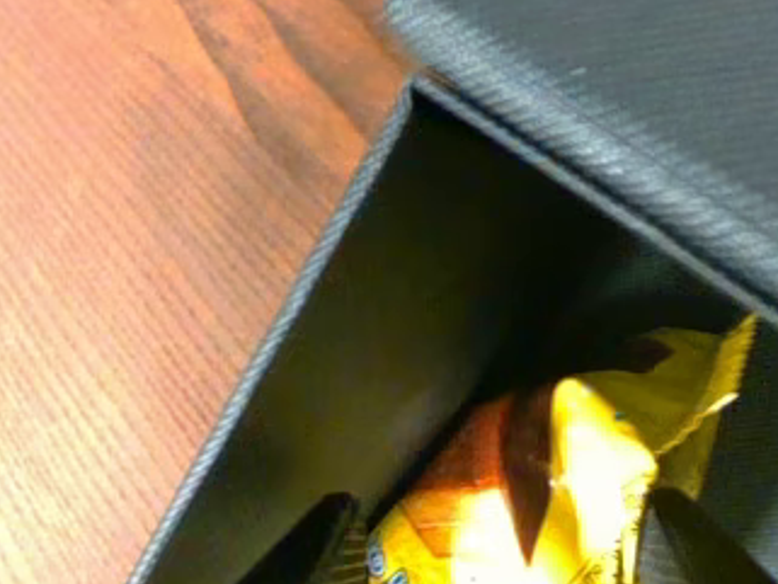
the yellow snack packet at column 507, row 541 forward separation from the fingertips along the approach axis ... 10 millimetres
